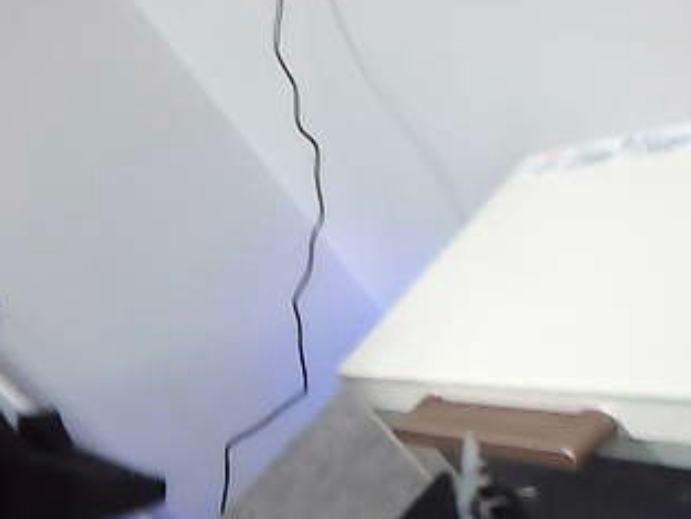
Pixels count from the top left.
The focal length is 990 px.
- how far away is the point at (x=73, y=7) from the camera in this shot
Reply in plain English.
- From the viewpoint of this photo, the point at (x=73, y=7) is 1.118 m away.
- Could you estimate how much farther the point at (x=352, y=151) is from the camera than the point at (x=687, y=330)? Reply in plain English.
- From the viewpoint, the point at (x=352, y=151) is farther than the point at (x=687, y=330) by approximately 0.636 m.
- Report the depth value at the point at (x=464, y=47). Reply in plain English.
- In this image, the depth of the point at (x=464, y=47) is roughly 0.811 m.
- Is the point at (x=586, y=433) less than 0.2 m from the camera? Answer yes or no.
- No.
- I wonder if the point at (x=338, y=319) is further away from the camera than the point at (x=535, y=363). Answer yes or no.
- Yes.
- How far does the point at (x=464, y=47) sit from the point at (x=338, y=319)? Reply in plain English.
- From the point at (x=338, y=319) to the point at (x=464, y=47) it is 0.511 m.
